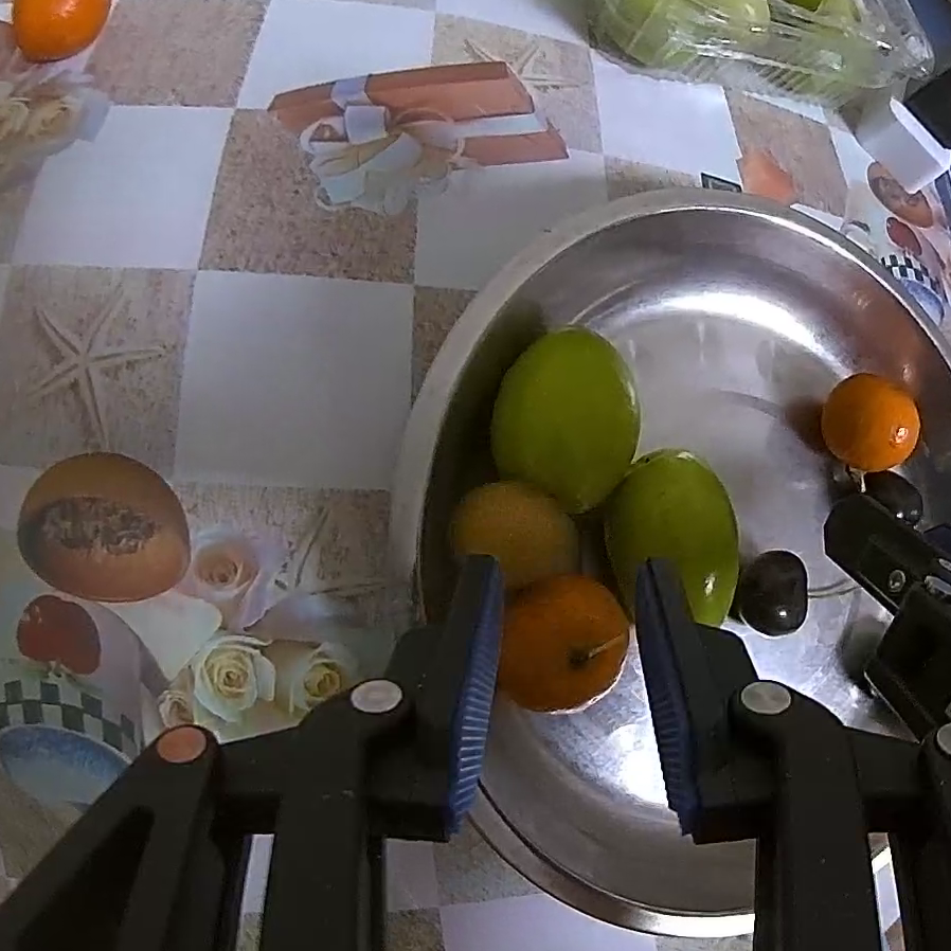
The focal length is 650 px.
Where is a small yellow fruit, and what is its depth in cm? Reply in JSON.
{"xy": [512, 524], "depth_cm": 15.8}
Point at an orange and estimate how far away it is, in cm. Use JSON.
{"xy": [871, 424], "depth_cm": 20.7}
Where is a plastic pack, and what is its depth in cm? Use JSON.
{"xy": [659, 13], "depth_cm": 22.0}
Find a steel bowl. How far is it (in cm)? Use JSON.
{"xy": [736, 309], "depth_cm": 22.8}
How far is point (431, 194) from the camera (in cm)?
20.0
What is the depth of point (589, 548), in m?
0.184
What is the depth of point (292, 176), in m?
0.184
